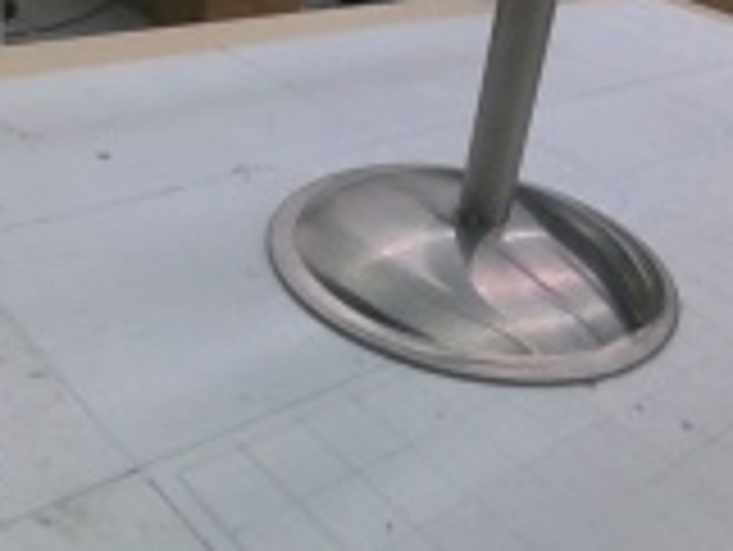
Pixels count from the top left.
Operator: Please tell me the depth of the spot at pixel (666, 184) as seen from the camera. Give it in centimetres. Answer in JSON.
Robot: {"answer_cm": 45.2}
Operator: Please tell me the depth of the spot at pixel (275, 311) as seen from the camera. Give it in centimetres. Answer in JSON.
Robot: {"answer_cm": 31.6}
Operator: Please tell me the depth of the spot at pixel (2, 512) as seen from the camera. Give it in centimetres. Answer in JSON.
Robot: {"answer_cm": 22.9}
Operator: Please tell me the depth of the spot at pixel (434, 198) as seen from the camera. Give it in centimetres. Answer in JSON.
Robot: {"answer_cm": 38.3}
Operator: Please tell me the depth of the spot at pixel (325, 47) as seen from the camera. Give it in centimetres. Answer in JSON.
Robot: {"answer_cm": 55.0}
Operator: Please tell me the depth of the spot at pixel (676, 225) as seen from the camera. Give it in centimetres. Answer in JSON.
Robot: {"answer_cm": 41.5}
